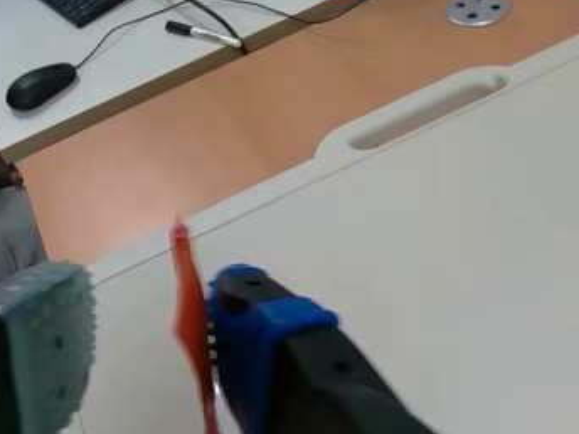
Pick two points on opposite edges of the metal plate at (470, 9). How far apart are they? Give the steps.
Actual span ≈ 7.1 cm
Edge pixels: (448, 8), (510, 8)
Span in pixels = 510 − 448 = 62 px
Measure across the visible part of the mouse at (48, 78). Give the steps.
Actual span ≈ 10.2 cm
Edge pixels: (8, 105), (70, 64)
Span in pixels = √((70 − 8)² + (105 − 64)²) = 74 px
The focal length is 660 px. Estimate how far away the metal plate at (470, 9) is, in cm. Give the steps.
Distance = focal length × actual span / span in pixels = 660 × 7.1 / 62 = 75.6 cm
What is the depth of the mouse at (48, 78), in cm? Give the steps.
Distance = focal length × actual span / span in pixels = 660 × 10.2 / 74 = 91.0 cm
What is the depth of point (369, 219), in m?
0.356
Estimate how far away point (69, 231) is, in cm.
73.7
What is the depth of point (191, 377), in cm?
32.3
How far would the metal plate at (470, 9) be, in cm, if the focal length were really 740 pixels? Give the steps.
Distance = focal length × actual span / span in pixels = 740 × 7.1 / 62 = 84.7 cm
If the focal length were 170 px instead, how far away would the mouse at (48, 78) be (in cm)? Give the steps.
Distance = focal length × actual span / span in pixels = 170 × 10.2 / 74 = 23.4 cm
